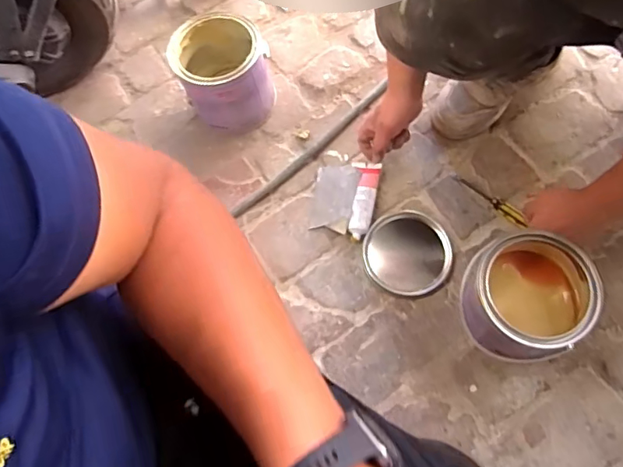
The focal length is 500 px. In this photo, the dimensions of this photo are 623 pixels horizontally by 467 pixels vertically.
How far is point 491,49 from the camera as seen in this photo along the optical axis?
55.1 cm

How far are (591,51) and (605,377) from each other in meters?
0.60

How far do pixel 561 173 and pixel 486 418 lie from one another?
17.24 inches

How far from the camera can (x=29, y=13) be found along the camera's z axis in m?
0.80

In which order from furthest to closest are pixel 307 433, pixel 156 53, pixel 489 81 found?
pixel 156 53, pixel 489 81, pixel 307 433

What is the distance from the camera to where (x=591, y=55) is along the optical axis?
921 mm

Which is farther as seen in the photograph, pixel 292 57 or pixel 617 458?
pixel 292 57

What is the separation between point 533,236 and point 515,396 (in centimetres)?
25.3

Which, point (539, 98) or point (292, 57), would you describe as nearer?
point (539, 98)

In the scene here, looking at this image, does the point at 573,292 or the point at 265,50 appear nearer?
the point at 573,292

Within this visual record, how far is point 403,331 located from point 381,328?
0.115 feet

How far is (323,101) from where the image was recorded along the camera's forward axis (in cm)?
97.4

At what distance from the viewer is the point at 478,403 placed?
76.3 cm

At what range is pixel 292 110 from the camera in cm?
97.2

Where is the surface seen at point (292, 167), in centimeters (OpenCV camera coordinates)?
(-3.4, -12.3, 92.4)

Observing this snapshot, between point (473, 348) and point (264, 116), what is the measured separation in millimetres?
556

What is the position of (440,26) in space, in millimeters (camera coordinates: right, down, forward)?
(142, -227, 527)

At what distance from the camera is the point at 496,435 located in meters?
0.75

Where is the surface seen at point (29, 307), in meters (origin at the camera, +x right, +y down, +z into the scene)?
(-0.128, 0.033, 0.238)

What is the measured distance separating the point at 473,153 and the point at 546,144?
132mm

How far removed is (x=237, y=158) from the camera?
37.23 inches

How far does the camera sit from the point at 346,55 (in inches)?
39.10

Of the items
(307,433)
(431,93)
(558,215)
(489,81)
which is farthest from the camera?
(431,93)
